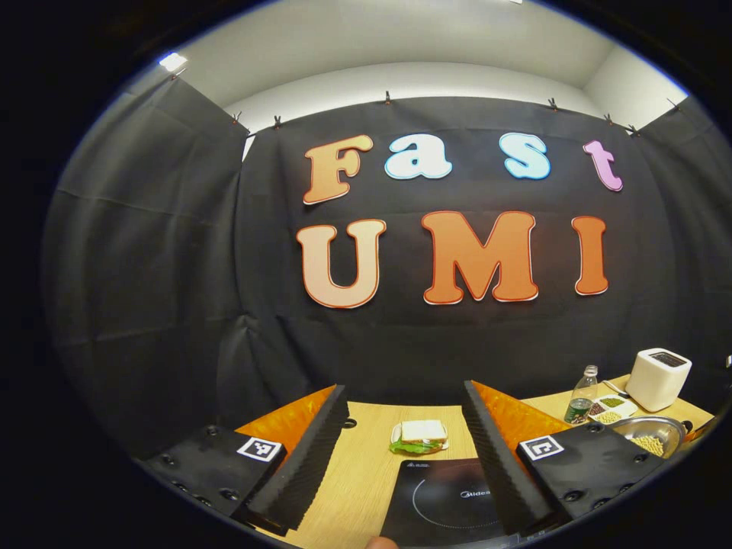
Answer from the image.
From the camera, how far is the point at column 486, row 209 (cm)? 68.0
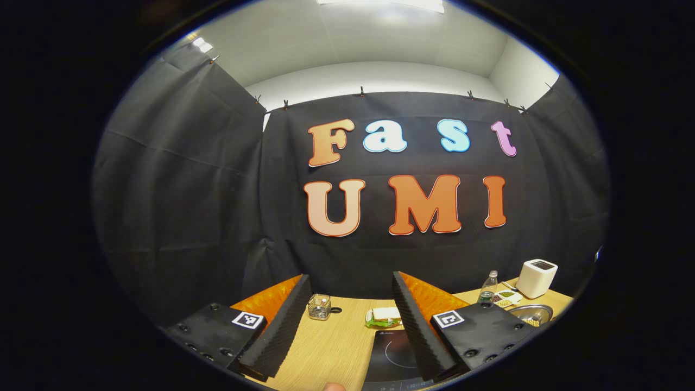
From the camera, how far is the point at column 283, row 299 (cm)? 9.4
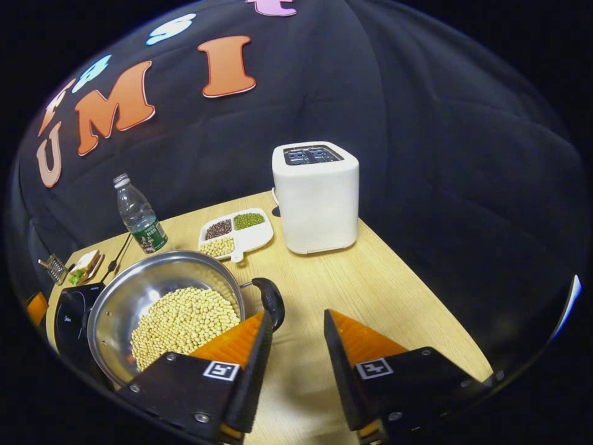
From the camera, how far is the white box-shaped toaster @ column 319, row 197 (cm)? 25.1
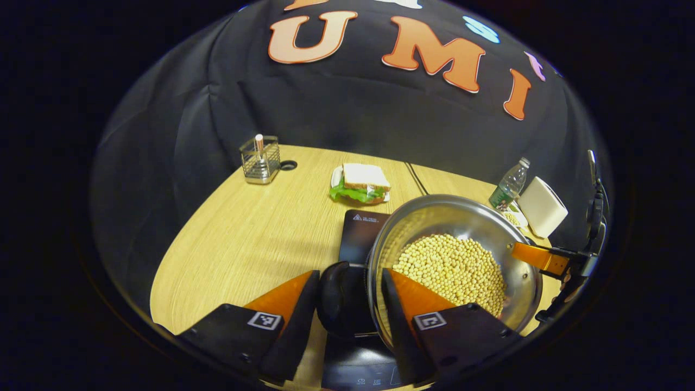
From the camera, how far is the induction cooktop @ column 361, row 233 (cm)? 26.4
